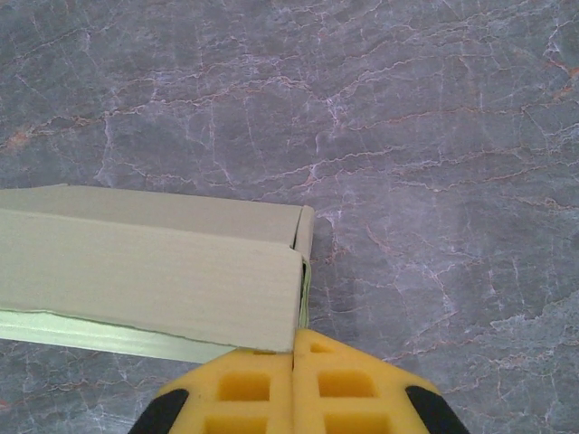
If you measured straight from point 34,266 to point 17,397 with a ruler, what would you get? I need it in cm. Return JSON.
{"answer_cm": 18.0}
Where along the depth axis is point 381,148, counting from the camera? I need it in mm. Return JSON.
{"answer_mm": 219}
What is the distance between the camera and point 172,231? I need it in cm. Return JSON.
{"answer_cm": 10.6}
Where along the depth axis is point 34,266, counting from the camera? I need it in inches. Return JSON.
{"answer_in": 3.9}
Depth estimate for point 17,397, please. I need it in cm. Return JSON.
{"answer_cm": 21.6}
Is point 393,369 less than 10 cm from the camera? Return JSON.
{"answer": true}
